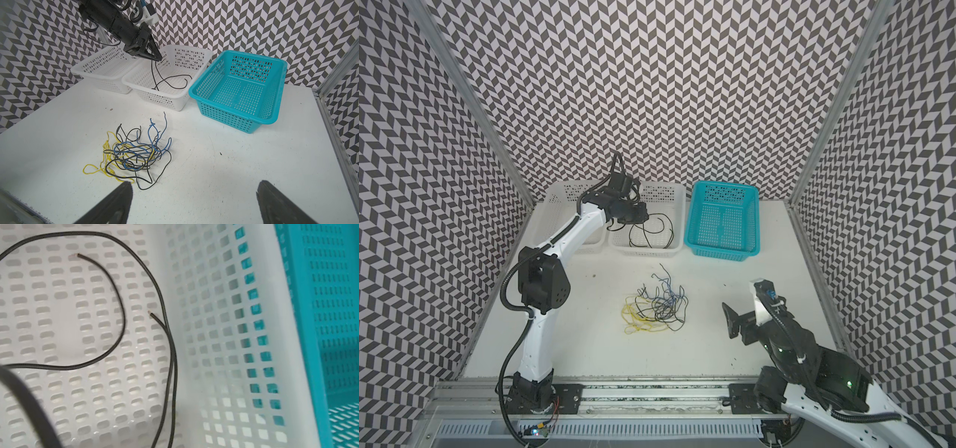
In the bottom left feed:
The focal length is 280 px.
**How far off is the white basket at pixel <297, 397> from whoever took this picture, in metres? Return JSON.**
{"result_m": 0.193}

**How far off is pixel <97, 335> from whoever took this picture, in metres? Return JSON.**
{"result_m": 0.239}

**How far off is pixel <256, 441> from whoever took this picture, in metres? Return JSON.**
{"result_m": 0.225}

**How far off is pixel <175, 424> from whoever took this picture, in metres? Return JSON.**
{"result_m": 0.269}

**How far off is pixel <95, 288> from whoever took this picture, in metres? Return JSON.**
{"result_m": 0.243}

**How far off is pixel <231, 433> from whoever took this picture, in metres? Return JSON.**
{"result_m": 0.245}

